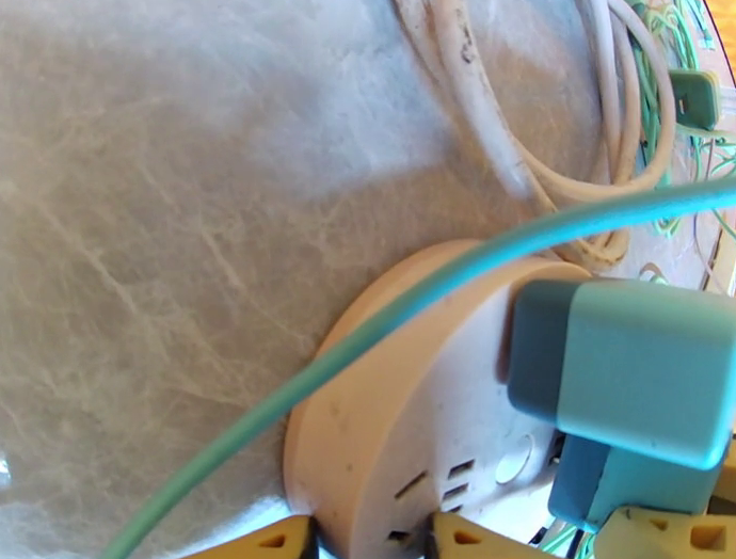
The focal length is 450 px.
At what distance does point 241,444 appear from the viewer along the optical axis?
0.082 meters

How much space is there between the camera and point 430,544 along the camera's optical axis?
0.076 m

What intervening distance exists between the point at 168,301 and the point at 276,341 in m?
0.023

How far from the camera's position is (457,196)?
0.342ft

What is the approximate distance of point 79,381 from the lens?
64 millimetres

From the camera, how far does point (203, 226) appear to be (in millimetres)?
72

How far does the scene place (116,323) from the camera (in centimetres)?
6.7

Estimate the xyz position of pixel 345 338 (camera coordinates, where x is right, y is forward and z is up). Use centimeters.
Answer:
(-0.4, 8.7, -1.1)

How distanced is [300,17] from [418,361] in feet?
0.216

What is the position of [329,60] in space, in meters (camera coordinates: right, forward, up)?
(-0.007, 0.078, 0.042)

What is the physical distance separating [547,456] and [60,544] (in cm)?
12.2

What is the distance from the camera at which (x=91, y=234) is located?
61 mm

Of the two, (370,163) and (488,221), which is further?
(488,221)

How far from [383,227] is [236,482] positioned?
0.063 m

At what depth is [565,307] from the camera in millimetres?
71

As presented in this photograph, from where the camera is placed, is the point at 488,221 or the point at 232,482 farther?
the point at 488,221

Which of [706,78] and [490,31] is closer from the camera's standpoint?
[490,31]
